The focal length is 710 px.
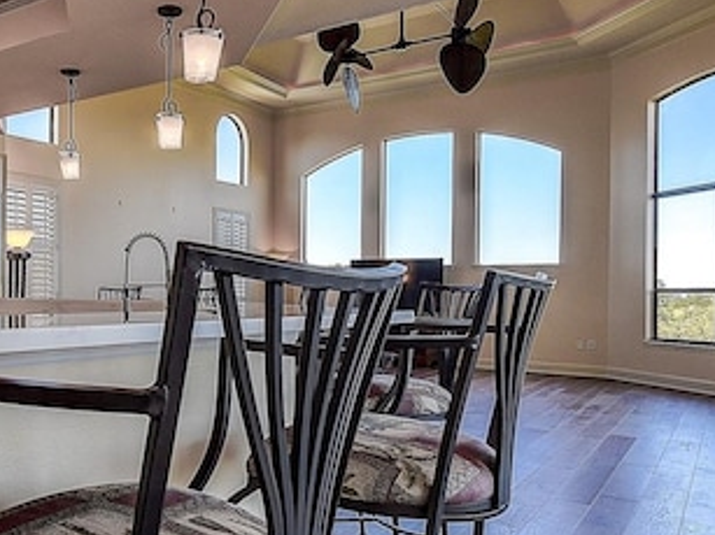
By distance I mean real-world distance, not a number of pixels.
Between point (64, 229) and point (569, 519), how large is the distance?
18.7ft

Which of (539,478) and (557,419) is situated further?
(557,419)

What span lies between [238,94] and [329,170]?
5.66ft

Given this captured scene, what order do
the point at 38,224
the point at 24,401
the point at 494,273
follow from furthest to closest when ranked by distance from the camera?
the point at 38,224, the point at 494,273, the point at 24,401

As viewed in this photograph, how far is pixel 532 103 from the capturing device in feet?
30.0

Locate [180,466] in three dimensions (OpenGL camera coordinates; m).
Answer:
(-0.39, -0.44, -1.52)

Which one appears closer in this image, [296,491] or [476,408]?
[296,491]

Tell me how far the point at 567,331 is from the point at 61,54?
655cm

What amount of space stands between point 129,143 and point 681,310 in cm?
607

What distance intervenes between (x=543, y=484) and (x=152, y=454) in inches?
141

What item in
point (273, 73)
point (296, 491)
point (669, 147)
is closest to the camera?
point (296, 491)

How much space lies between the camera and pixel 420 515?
4.60ft

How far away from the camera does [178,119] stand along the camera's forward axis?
157 inches

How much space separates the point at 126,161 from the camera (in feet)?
26.1

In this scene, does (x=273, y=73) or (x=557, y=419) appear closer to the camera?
(x=557, y=419)

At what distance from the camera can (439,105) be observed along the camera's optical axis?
9.59m

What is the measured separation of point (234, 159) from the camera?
9963 millimetres

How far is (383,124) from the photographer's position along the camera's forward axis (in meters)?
9.91

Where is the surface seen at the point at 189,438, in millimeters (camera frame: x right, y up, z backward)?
(-379, -387, -1546)

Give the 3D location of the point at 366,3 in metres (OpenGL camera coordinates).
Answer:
(0.02, 1.52, -4.27)

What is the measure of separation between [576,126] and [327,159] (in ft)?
10.5

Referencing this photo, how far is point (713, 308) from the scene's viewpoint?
25.0ft

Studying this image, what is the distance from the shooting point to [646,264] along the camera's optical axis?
322 inches
